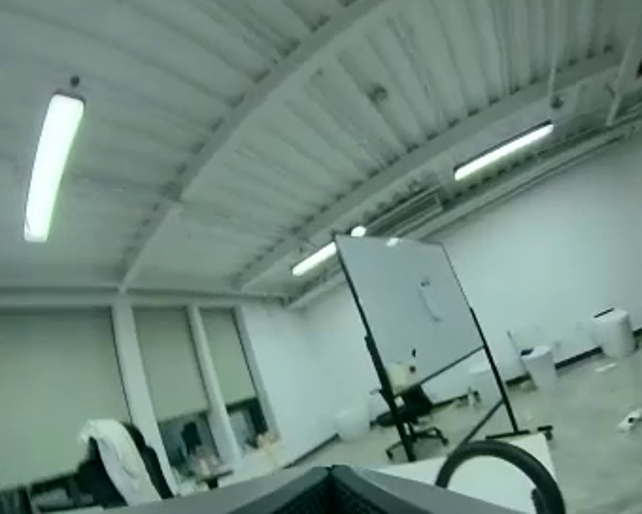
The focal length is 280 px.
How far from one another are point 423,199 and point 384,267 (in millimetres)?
2442

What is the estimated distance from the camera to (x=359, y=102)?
232.8 centimetres

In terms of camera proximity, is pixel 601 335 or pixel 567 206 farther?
pixel 567 206

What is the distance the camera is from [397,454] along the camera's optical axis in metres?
2.363

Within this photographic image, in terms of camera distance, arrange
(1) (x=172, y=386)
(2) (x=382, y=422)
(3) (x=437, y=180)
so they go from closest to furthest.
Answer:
(2) (x=382, y=422) → (1) (x=172, y=386) → (3) (x=437, y=180)

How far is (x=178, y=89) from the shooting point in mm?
1741

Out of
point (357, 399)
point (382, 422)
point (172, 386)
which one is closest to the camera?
point (382, 422)

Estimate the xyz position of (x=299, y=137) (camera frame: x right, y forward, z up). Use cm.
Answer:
(-18.9, 249.2, 103.5)

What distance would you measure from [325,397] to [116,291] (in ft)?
11.877

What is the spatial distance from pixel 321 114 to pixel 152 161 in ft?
4.519

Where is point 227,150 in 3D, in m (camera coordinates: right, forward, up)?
(-0.671, 2.078, 0.788)

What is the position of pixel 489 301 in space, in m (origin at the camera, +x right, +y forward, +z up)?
(2.385, 3.641, -0.539)

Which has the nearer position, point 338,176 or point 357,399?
point 338,176

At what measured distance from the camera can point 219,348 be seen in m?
3.908

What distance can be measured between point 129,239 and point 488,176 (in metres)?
4.594

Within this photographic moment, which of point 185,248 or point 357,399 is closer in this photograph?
point 185,248

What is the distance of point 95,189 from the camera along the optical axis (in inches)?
82.04

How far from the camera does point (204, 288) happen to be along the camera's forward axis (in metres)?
3.869

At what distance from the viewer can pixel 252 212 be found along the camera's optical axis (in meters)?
3.177

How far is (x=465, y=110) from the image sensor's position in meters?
2.647

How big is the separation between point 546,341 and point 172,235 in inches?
186.52

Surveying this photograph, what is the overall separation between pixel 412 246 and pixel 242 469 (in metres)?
3.262

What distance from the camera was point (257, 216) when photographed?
10.721 ft
